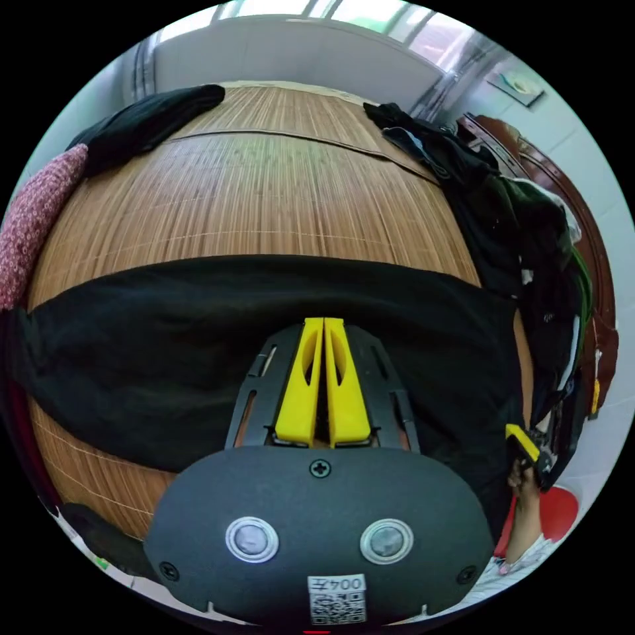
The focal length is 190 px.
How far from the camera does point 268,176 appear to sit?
22.9 cm

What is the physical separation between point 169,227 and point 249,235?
0.112 meters

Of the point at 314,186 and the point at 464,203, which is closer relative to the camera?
the point at 314,186

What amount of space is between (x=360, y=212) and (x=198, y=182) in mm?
257

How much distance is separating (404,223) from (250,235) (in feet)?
0.853

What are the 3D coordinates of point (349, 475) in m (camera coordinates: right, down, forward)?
(0.008, 0.044, 0.043)

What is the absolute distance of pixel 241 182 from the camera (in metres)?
0.213

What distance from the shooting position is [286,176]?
237 mm

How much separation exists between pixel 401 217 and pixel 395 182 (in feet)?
0.388

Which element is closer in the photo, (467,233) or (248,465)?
(248,465)

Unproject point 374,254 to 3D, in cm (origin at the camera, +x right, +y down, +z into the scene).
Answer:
(7.5, -9.8, 24.6)

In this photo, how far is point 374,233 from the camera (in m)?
0.257

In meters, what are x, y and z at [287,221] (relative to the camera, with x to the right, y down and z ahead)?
(-0.043, -0.133, 0.218)

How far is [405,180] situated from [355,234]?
0.907 feet

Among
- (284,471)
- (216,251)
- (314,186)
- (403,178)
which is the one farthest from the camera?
(403,178)

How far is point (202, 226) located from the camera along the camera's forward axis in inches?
7.30

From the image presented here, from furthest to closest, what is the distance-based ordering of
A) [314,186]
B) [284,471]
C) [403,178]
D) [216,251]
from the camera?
[403,178] → [314,186] → [216,251] → [284,471]

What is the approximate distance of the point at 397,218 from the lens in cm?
28.5

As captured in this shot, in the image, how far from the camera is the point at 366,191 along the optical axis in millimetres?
280

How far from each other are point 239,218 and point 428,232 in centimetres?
33.7

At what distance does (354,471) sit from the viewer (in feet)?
0.144

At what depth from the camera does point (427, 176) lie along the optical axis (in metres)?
0.384
